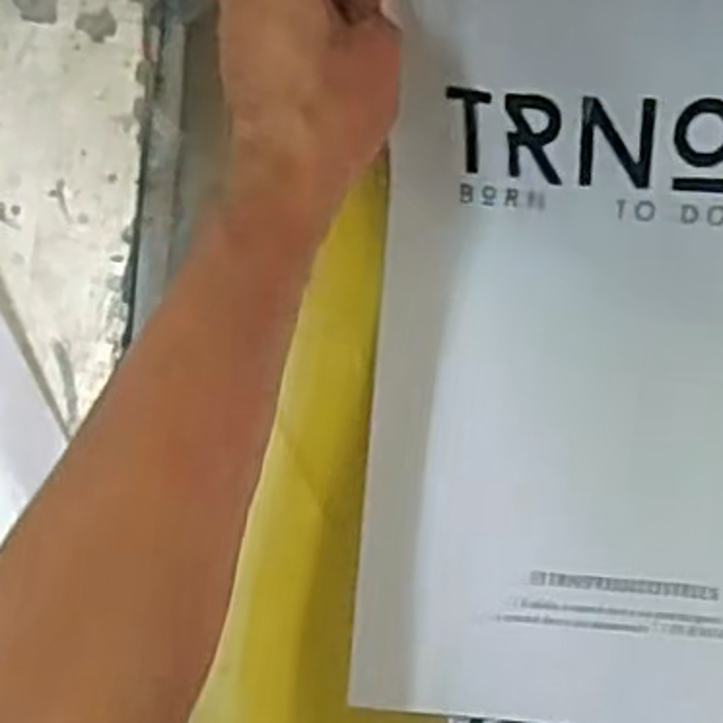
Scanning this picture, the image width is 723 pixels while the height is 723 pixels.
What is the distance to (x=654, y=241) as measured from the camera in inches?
19.39

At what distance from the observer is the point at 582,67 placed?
47.9 cm

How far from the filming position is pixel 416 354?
0.517 m

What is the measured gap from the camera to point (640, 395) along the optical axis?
1.640ft

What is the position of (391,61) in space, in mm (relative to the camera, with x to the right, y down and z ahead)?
(13, -111, 439)

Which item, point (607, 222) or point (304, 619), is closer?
point (607, 222)

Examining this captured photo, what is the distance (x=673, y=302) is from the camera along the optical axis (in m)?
0.494

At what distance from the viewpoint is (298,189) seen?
1.411ft

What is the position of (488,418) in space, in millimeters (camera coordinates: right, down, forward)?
(59, 27, 509)

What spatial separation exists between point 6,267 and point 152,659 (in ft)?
0.838

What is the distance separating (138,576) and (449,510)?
18.6 cm

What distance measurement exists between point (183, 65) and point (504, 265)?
0.181 m

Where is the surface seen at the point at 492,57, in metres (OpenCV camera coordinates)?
(0.057, -0.126, 0.487)

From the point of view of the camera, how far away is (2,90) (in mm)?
564

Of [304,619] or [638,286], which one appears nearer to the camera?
[638,286]

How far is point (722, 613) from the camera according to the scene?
48.6 cm

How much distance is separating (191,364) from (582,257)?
199 mm

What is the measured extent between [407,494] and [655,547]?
0.119 metres

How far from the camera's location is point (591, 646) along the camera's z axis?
49.1 cm

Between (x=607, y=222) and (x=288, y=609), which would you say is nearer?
(x=607, y=222)

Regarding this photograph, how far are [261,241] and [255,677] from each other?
0.242 metres
